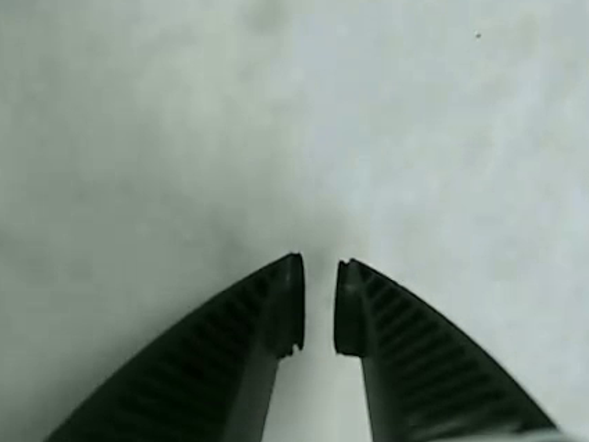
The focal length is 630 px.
Along the viewing direction, how far away is the spot at (24, 15)? Reply in plain English.
=> Relative to the camera, the spot at (24, 15) sits at a depth of 0.142 m.
Along the viewing direction, how far away is the spot at (63, 139)? Reply in plain English.
=> Relative to the camera, the spot at (63, 139) sits at a depth of 0.143 m.
Along the viewing direction, how far away is the spot at (49, 96)? Reply in plain English.
=> Relative to the camera, the spot at (49, 96) sits at a depth of 0.143 m.
Along the viewing direction, how far away is the spot at (582, 117)? Reply in plain English.
=> Relative to the camera, the spot at (582, 117) sits at a depth of 0.144 m.
Along the viewing direction, how far away is the spot at (351, 334)? Reply in plain English.
=> Relative to the camera, the spot at (351, 334) sits at a depth of 0.118 m.
